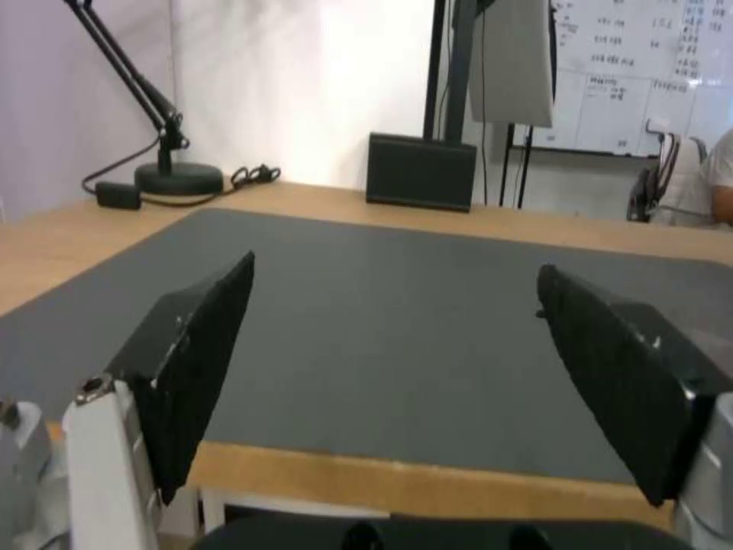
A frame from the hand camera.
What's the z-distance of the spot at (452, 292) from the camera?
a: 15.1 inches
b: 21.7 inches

a

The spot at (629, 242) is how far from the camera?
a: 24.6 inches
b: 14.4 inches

a

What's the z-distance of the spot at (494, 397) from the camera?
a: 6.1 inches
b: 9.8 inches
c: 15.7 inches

b

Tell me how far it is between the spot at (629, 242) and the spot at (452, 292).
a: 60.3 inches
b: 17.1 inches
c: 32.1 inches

b

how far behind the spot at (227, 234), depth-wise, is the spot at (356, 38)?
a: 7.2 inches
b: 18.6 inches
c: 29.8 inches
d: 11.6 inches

d

